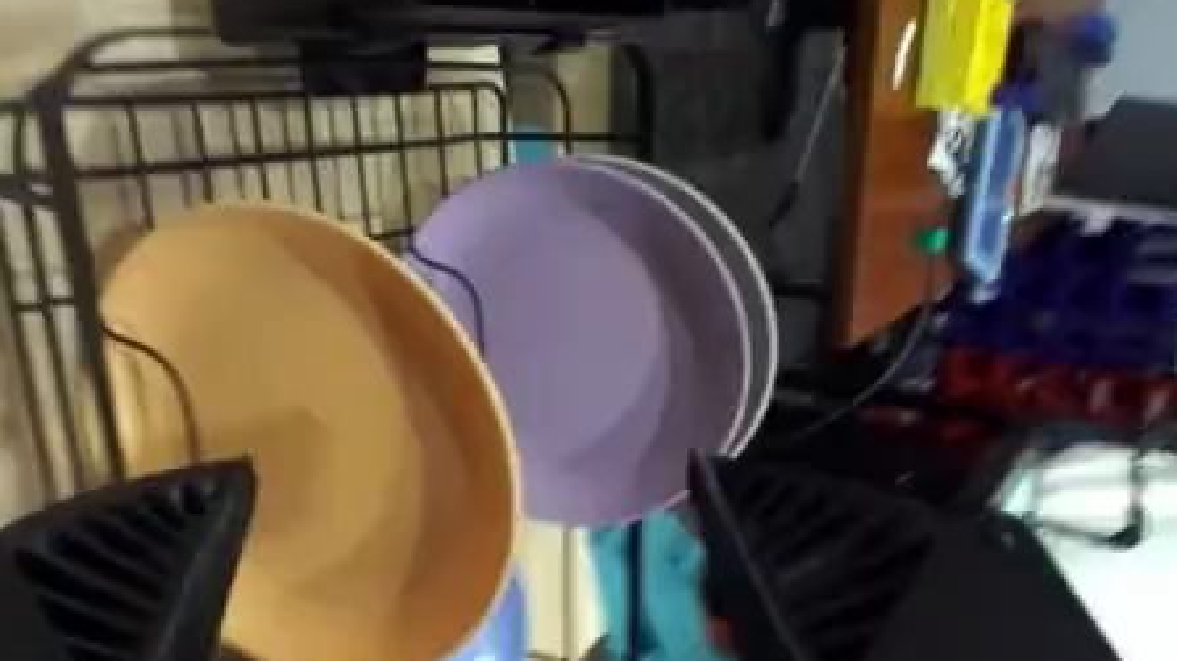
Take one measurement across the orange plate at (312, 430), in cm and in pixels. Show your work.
Real span ≈ 16.9 cm
Edges: (189, 212), (441, 656)
Span in the image = sqrt((441 - 189)^2 + (656 - 212)^2) = 511 px
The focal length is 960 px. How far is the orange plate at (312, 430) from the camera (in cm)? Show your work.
Depth = focal length * real span / span in the image = 960 * 16.9 / 511 = 31.7 cm
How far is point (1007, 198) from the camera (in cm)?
178.5
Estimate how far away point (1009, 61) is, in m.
1.803
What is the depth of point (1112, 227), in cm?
385.3
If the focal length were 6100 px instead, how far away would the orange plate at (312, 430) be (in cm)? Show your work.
Depth = focal length * real span / span in the image = 6100 * 16.9 / 511 = 201.7 cm
